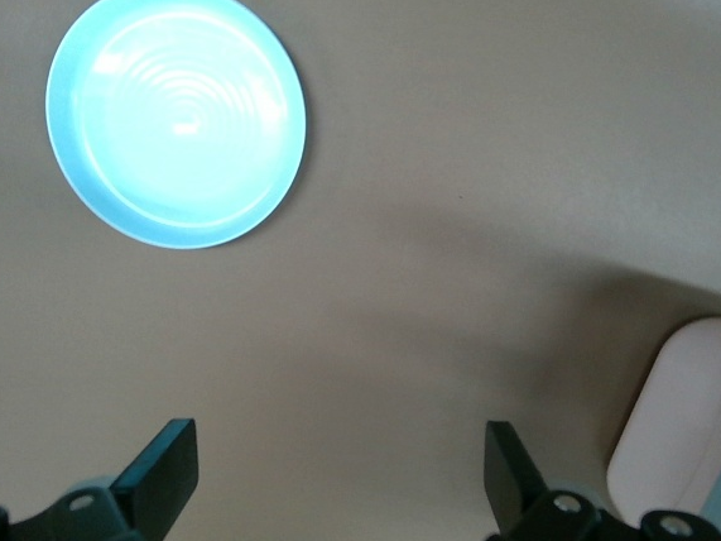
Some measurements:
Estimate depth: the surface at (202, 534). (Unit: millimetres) Depth: 452 millimetres.
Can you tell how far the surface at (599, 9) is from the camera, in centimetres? The depth is 35.3 centimetres.
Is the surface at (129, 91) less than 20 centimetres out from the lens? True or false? False.
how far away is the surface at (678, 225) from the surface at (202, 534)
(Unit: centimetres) I'd say 49.4 centimetres.
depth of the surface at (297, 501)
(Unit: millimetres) It's 445 millimetres away.
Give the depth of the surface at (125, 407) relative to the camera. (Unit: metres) Looks like 0.422 metres.
